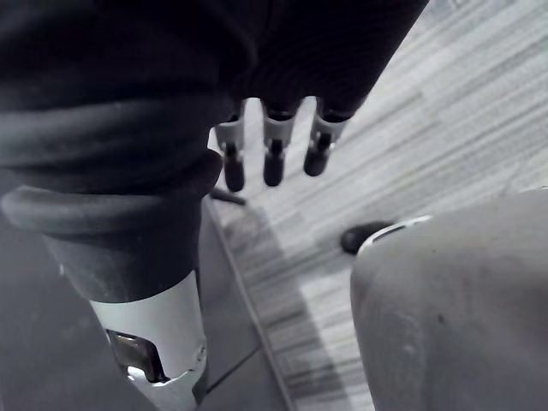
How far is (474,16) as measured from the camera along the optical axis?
48.4cm

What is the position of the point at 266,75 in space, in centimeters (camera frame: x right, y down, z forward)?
(0.0, -4.1, 7.6)

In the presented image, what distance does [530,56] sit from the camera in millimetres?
449

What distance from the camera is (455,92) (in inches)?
19.71

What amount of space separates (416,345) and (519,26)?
2.119ft

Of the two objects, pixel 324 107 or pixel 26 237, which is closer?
pixel 324 107

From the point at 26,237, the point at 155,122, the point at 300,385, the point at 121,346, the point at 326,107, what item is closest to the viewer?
the point at 155,122

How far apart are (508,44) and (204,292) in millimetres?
701

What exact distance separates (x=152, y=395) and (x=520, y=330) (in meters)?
0.16

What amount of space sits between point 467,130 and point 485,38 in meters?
0.18

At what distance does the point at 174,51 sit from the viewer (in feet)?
0.13

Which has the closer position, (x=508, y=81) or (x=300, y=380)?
(x=508, y=81)

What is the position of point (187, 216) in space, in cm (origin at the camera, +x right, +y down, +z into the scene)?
(-1.9, 0.1, 6.3)

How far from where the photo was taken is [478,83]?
48.5 centimetres

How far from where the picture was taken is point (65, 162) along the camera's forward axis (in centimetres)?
4.3

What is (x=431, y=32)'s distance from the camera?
51.7 cm

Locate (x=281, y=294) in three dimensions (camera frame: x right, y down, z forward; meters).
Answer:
(0.040, 0.205, 0.655)

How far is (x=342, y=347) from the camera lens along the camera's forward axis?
584 millimetres

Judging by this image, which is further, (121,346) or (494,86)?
(494,86)

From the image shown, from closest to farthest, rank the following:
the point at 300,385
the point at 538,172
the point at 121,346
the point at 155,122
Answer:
the point at 155,122 → the point at 121,346 → the point at 538,172 → the point at 300,385

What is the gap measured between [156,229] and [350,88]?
7.8 centimetres

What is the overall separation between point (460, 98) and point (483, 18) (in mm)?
156

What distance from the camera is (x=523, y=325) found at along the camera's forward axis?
12.2 cm
